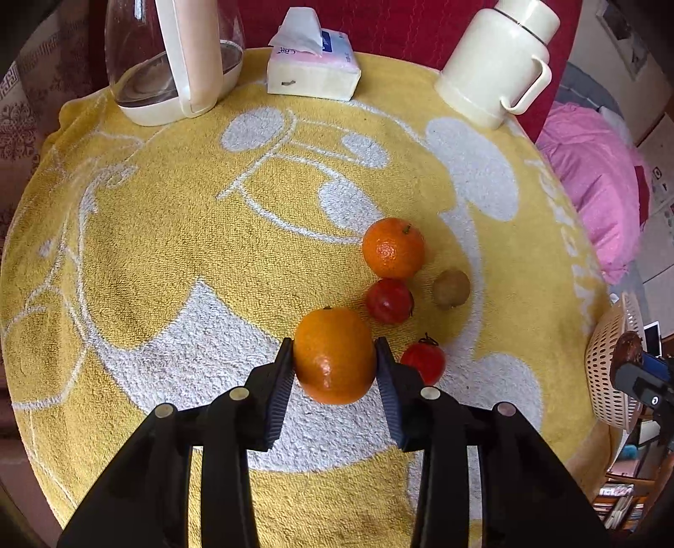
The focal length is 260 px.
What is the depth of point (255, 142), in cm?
18.6
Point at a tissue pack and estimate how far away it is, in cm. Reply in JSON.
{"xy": [312, 72], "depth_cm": 19.6}
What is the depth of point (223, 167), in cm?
17.2
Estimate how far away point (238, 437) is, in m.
0.060
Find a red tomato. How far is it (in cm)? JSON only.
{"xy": [423, 361], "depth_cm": 13.5}
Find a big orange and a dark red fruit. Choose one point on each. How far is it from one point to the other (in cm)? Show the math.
Big orange: pixel (333, 358), depth ≈ 9.9 cm
Dark red fruit: pixel (389, 300), depth ≈ 14.6 cm
Offset across the image ≈ 3.7 cm
Depth offset = 14.6 - 9.9 = 4.7 cm
Straight-line distance = √(offset across the image² + depth offset²) = √(3.7² + 4.7²) = 6.0 cm
